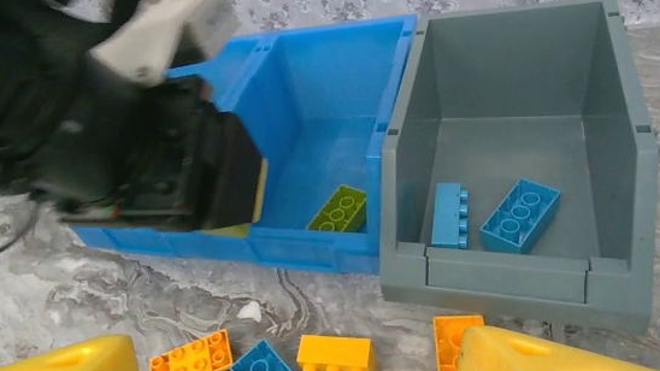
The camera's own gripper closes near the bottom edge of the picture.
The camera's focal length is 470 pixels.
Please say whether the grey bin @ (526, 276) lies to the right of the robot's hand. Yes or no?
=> yes
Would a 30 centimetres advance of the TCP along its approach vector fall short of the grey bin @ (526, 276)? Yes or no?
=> no
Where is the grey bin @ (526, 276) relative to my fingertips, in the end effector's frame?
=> right 14.2 centimetres / down 10.4 centimetres / forward 16.0 centimetres
